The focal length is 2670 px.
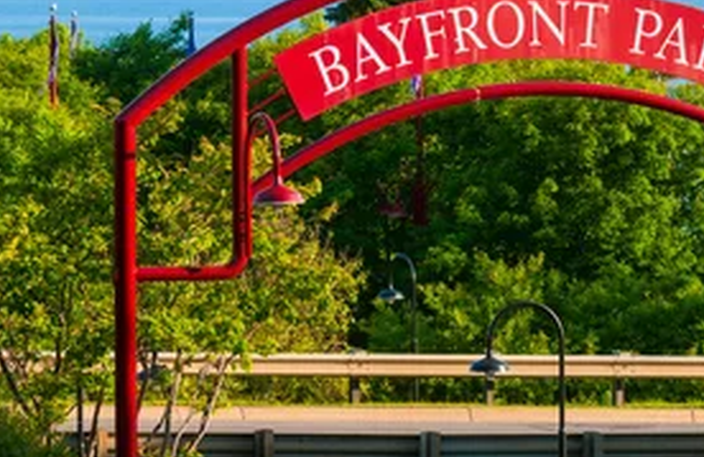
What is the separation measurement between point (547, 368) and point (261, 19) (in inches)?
703

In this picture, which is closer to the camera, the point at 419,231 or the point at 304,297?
the point at 304,297

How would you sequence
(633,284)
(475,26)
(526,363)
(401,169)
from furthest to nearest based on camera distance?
1. (401,169)
2. (633,284)
3. (526,363)
4. (475,26)

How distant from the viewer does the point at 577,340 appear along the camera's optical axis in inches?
1697

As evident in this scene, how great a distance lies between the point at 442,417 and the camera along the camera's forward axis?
117ft

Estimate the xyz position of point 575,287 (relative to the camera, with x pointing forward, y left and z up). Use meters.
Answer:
(44.84, -3.73, -0.98)

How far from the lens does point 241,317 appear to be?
22.9 metres

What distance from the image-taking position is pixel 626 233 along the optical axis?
47.0 metres

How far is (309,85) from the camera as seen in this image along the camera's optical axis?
18.4m

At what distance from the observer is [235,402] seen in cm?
3633

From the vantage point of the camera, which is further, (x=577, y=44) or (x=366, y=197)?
(x=366, y=197)

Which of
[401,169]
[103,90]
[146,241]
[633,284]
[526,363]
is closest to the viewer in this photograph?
[146,241]

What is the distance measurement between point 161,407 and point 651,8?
16.2m

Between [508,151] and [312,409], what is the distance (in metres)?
13.7

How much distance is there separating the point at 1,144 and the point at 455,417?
7.18 meters

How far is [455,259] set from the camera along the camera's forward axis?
47.5m

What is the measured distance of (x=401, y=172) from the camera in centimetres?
5259

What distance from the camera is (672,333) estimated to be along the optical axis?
43458mm

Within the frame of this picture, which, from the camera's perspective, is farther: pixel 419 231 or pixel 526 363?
pixel 419 231

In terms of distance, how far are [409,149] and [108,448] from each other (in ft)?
85.8

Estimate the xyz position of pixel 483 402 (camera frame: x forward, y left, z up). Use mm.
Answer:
(37952, -1855, -2450)

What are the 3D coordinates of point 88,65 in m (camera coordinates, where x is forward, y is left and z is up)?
(71.00, 7.03, 4.35)

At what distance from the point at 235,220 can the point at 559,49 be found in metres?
2.71
